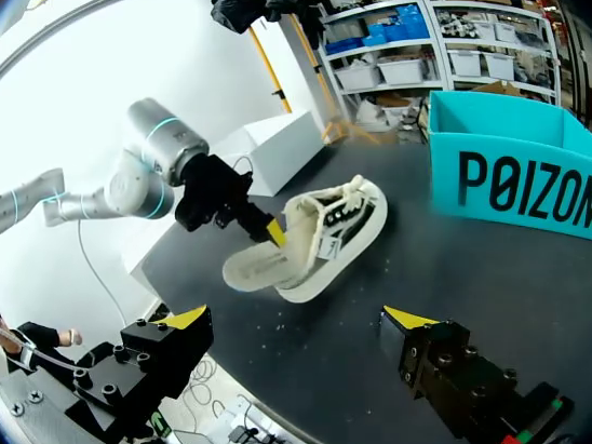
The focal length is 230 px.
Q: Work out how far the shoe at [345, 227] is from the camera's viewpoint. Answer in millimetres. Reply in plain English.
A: The shoe at [345, 227] lies at roughly 336 mm from the camera.
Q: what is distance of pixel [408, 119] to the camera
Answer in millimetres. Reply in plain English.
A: The image puts pixel [408, 119] at a depth of 1627 mm.
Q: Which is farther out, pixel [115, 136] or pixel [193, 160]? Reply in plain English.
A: Of pixel [115, 136] and pixel [193, 160], the camera is farther from pixel [115, 136].
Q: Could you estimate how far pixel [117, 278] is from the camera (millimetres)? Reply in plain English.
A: From where the picture was taken, pixel [117, 278] is about 1261 mm away.
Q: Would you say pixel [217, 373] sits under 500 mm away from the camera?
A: no
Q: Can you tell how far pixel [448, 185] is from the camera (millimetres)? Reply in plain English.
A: Along the camera's viewing axis, pixel [448, 185] is 303 mm out.
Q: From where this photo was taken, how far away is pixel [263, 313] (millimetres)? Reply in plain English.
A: From where the picture was taken, pixel [263, 313] is about 345 mm away.
